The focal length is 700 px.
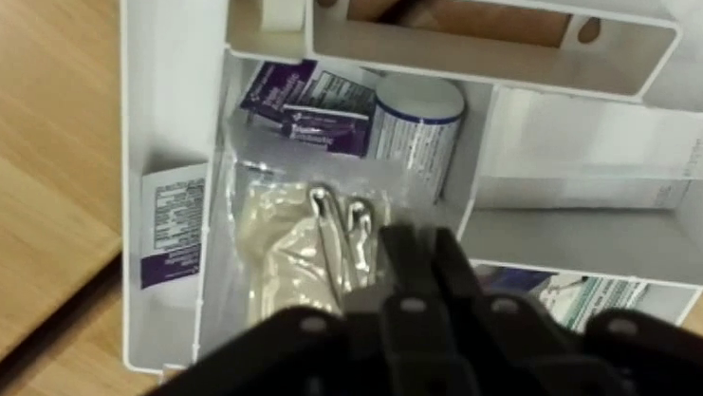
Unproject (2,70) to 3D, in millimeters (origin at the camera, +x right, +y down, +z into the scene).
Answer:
(-136, -50, 262)

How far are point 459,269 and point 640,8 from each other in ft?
0.398

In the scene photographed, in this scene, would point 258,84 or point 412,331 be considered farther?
point 258,84

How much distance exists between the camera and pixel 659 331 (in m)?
0.122

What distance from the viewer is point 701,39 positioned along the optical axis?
26.0 centimetres

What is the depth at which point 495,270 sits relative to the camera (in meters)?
0.284

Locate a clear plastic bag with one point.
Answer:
(295, 247)

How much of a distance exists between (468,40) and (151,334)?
187 millimetres

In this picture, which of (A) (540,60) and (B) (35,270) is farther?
(B) (35,270)

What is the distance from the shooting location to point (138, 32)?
23.4 cm

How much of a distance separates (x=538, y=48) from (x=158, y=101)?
0.141 meters

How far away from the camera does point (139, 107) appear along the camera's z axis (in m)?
0.250

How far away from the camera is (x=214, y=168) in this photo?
0.269 metres

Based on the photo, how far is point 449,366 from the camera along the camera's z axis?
0.336 feet

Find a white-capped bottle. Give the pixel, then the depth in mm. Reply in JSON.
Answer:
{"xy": [418, 113], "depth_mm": 240}

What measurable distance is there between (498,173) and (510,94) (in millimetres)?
33

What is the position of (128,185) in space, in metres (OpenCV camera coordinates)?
(-0.083, -0.005, 0.253)

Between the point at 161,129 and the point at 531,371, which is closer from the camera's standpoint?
the point at 531,371

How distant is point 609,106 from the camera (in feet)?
0.830
